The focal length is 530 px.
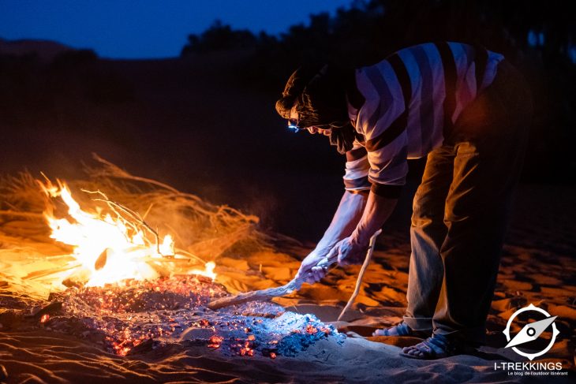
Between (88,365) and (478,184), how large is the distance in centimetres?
199

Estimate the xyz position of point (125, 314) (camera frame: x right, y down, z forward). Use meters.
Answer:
(-0.95, 0.72, 3.09)

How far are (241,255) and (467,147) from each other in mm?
3003

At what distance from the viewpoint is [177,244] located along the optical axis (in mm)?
4969

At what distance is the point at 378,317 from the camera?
11.8 feet

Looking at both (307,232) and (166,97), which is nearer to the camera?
(307,232)

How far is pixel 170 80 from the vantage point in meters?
18.5

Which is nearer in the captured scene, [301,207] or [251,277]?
[251,277]

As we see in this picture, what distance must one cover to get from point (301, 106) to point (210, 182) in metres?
5.22

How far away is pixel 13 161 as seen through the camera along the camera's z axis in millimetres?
6844

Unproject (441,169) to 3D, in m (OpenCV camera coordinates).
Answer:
(0.86, -0.13, 2.94)

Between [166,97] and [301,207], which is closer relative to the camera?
[301,207]

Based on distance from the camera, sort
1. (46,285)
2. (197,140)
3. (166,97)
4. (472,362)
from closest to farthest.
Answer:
(472,362) → (46,285) → (197,140) → (166,97)

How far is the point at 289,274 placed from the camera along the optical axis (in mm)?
4527

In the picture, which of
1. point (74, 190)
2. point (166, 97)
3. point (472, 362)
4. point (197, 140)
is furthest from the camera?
point (166, 97)

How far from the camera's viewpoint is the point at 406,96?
2414 millimetres

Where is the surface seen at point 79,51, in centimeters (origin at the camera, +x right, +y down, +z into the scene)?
(-752, -506, 1902)

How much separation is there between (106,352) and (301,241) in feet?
11.6

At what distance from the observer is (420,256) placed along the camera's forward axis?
3.05 metres

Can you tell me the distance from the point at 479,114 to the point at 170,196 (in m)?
3.64

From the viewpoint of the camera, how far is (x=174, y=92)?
1642cm

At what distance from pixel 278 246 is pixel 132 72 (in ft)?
50.5

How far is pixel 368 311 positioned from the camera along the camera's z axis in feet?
12.2
